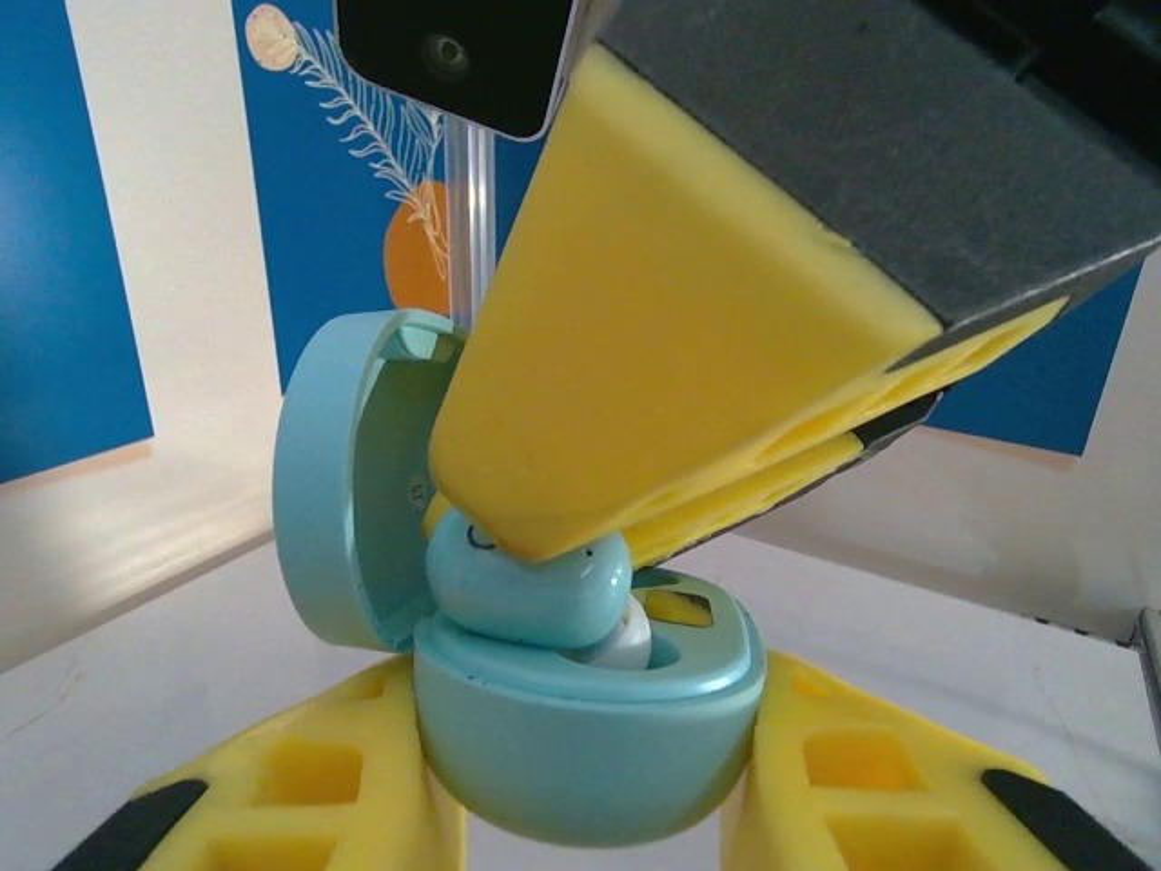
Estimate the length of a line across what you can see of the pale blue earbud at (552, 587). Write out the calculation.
Actual span ≈ 2.0 cm
Opposite edges: (427, 569), (629, 598)
Apparent span = √((629 − 427)² + (598 − 569)²) = 204 px
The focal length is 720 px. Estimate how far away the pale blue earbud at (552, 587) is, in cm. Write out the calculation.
Depth = focal length × actual span ÷ apparent span = 720 × 2.0 ÷ 204 = 7.1 cm
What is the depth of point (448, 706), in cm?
6.7
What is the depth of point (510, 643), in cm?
7.2
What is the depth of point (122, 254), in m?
0.531
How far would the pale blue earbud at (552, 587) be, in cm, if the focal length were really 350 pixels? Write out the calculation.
Depth = focal length × actual span ÷ apparent span = 350 × 2.0 ÷ 204 = 3.4 cm
